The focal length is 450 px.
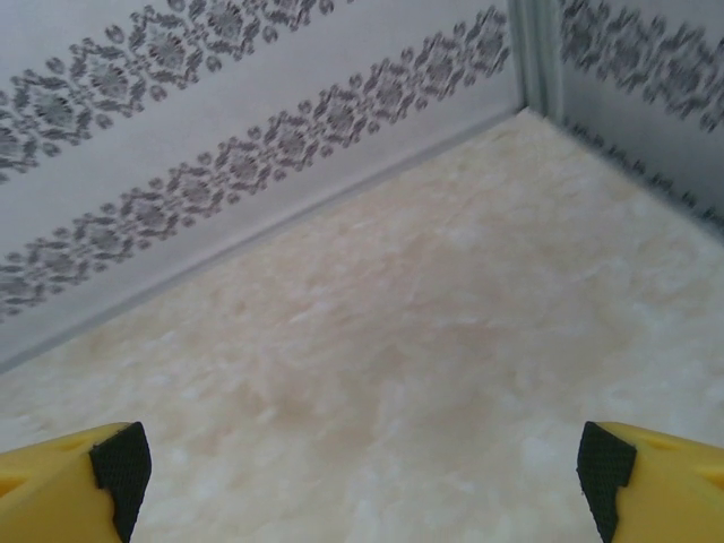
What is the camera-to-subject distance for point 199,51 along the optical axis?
406mm

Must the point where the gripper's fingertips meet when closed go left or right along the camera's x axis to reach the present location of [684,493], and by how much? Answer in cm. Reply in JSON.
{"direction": "right", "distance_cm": 4.6}

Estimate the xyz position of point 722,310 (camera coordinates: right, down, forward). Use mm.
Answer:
(232, 22, 284)

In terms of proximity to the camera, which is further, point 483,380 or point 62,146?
point 62,146

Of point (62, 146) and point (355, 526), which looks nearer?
point (355, 526)

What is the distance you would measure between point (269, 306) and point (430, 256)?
0.16 m

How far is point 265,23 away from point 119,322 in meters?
0.36

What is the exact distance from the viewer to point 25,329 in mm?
541

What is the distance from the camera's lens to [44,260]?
1.620 feet

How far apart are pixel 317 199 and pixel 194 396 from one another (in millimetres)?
256

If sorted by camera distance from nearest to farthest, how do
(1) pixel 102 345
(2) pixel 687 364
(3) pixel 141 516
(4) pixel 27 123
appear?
1. (2) pixel 687 364
2. (3) pixel 141 516
3. (4) pixel 27 123
4. (1) pixel 102 345

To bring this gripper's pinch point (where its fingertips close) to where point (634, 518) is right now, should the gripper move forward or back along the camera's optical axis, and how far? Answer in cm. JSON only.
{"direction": "back", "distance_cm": 1.7}

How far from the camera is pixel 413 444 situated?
0.30 m

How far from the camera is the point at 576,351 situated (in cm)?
30.1

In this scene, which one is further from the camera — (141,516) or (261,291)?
(261,291)

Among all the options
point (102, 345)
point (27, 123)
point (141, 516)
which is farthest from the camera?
point (102, 345)

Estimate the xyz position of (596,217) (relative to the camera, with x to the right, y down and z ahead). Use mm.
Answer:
(195, -49, 367)

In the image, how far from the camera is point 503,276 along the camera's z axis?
362 millimetres

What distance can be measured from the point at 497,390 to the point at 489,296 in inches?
3.19

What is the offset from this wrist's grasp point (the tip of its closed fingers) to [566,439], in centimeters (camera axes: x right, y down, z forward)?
(12.3, 6.4, 17.4)

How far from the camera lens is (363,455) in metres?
0.31

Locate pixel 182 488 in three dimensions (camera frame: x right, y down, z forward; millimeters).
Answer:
(-138, 162, 338)

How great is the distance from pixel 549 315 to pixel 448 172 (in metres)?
0.21

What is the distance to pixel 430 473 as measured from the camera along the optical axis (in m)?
0.28

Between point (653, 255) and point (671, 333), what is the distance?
0.07 m

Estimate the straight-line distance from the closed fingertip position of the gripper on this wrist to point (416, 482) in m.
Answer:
0.21

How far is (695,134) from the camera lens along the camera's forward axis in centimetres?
33.8
